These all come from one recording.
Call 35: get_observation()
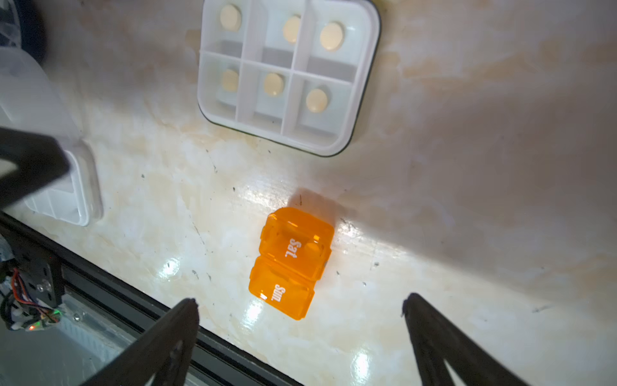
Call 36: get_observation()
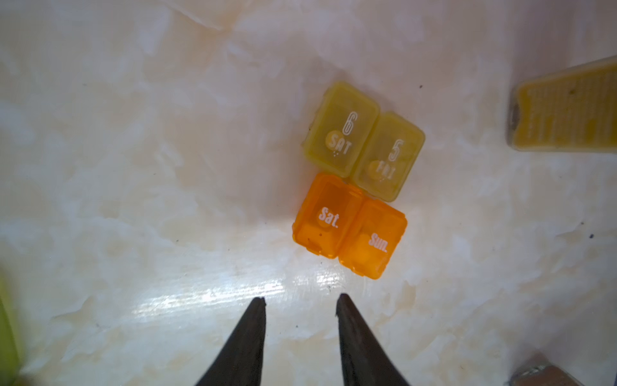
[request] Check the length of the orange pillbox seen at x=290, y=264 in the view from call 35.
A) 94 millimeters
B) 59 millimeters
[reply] B) 59 millimeters
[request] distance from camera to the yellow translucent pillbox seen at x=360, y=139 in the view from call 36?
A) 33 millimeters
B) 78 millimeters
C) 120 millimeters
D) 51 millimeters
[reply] C) 120 millimeters
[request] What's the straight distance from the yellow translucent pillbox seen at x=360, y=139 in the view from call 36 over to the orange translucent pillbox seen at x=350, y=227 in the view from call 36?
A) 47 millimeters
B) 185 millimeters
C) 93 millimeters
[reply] A) 47 millimeters
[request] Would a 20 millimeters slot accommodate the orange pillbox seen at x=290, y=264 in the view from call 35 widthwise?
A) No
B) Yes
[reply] A) No
